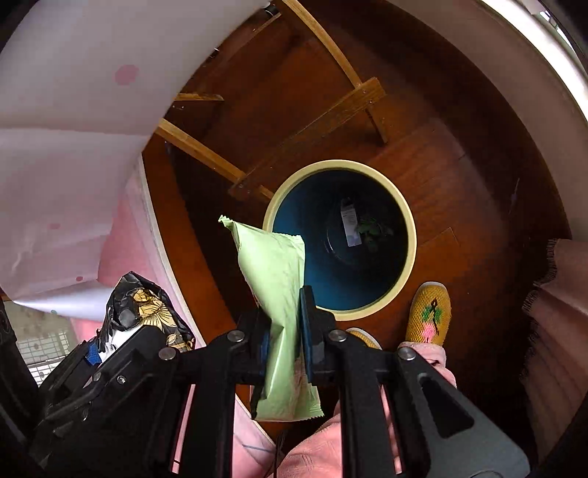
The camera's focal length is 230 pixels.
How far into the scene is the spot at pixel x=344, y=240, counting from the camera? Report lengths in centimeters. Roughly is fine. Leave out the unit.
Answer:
48
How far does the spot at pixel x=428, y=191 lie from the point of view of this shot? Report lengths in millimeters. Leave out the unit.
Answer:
467
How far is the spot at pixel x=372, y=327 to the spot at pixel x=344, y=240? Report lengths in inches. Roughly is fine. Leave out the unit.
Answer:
11
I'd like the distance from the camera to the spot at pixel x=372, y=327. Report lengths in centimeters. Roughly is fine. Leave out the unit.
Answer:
54
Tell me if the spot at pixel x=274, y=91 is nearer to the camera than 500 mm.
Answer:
no
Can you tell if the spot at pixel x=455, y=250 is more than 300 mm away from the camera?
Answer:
yes
